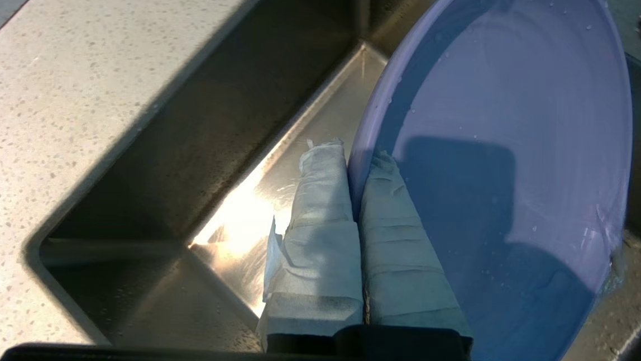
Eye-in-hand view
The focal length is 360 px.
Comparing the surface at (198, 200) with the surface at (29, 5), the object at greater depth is the surface at (198, 200).
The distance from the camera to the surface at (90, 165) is 10.2 inches.
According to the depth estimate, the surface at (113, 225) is 12.3 inches from the camera.
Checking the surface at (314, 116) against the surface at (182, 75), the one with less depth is the surface at (182, 75).
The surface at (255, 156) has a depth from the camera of 17.5 inches.
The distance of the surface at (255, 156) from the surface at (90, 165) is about 8.1 inches.
